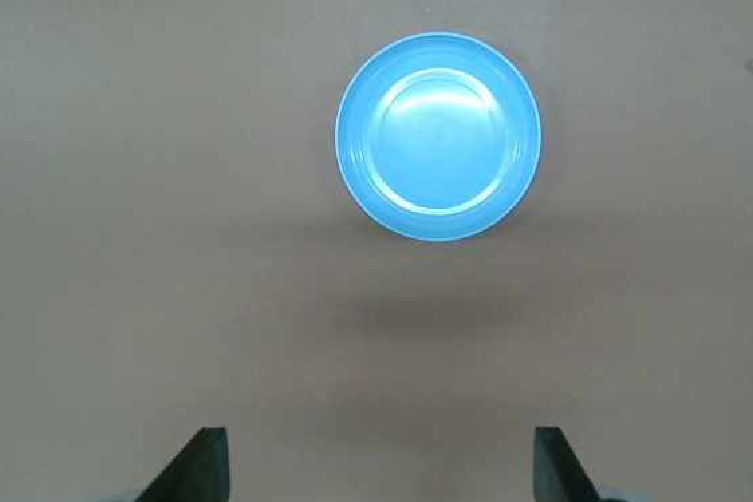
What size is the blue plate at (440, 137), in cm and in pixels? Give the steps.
Actual span: about 19.8 cm
Edge pixels: (365, 64), (511, 210)
Span in the image = sqrt((511 - 365)^2 + (210 - 64)^2) = 206 px
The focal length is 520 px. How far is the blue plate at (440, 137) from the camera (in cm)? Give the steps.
Distance = focal length * actual span / span in the image = 520 * 19.8 / 206 = 50.0 cm
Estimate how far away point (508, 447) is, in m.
0.59
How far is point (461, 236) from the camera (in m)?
0.52
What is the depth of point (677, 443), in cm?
58.1
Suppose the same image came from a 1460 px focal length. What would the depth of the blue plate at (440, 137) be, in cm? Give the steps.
Distance = focal length * actual span / span in the image = 1460 * 19.8 / 206 = 140.3 cm
